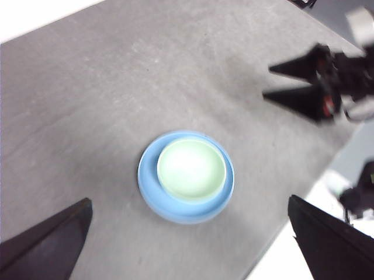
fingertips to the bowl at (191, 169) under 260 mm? No.
